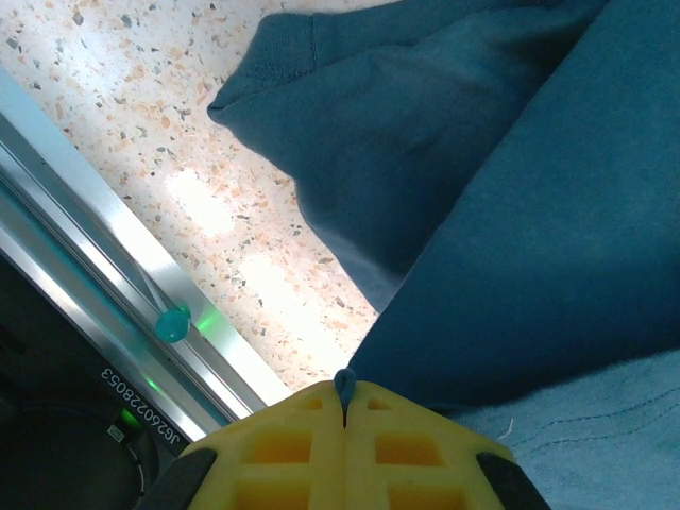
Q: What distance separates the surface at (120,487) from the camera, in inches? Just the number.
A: 6.0
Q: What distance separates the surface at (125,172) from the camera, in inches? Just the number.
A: 5.8
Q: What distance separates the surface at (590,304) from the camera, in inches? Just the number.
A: 4.4
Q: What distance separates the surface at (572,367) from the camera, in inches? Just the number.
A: 4.6
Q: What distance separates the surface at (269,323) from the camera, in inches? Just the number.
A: 6.5
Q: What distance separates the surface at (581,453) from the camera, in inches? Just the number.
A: 4.5
